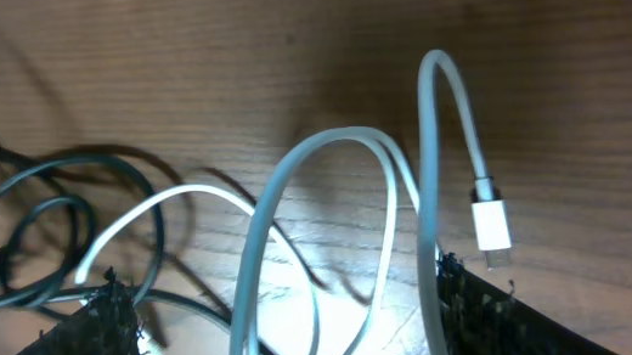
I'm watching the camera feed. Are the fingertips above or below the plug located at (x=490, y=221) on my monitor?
The fingertips appear below the plug located at (x=490, y=221) in the picture.
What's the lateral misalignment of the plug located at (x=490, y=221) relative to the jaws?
Just about 7.9 cm right.
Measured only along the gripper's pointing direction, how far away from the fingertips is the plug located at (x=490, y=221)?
That'd be 5.0 cm.
